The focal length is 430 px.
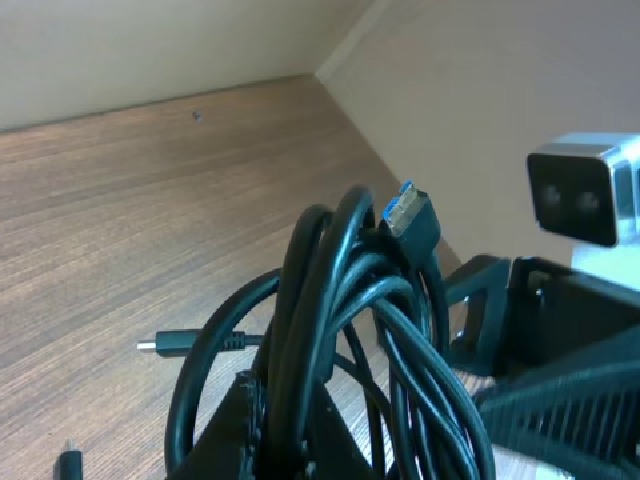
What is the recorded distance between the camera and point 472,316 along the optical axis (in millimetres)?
234

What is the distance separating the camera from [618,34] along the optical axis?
63.3 centimetres

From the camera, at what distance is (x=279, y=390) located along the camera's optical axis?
81 millimetres

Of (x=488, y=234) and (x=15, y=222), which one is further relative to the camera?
(x=488, y=234)

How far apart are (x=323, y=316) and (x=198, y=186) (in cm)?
52.2

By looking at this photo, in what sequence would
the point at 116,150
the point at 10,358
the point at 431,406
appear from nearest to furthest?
the point at 431,406, the point at 10,358, the point at 116,150

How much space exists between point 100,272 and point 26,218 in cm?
9.3

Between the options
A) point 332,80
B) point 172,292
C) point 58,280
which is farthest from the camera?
point 332,80

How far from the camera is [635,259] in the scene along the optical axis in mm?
192

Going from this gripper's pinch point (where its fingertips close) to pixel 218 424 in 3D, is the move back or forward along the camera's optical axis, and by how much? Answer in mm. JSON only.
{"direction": "back", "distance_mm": 28}

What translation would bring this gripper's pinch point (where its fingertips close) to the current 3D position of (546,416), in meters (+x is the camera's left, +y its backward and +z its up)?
(-0.087, -0.059, -0.026)

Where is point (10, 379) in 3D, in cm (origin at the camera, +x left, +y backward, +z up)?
(26.8, -34.8, -12.1)

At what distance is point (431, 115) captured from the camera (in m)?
0.807

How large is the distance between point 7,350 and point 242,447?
40.2 cm

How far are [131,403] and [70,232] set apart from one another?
0.624 ft

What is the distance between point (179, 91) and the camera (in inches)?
24.52

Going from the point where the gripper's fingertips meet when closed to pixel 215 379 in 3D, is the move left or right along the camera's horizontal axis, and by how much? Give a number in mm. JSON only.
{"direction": "left", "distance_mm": 104}

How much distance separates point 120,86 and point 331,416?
0.562 meters

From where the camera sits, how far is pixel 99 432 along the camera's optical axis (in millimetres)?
371

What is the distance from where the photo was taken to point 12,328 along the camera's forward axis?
1.200ft

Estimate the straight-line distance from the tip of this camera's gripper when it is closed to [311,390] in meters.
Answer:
0.019

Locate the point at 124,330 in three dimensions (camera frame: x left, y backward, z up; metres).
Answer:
(0.201, -0.427, -0.093)

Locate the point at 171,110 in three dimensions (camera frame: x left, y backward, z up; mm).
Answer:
(216, -610, 189)

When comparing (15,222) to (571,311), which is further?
(15,222)

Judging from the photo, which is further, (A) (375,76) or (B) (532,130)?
(A) (375,76)

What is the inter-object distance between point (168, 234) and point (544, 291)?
41.6cm

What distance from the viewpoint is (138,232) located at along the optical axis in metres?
0.488
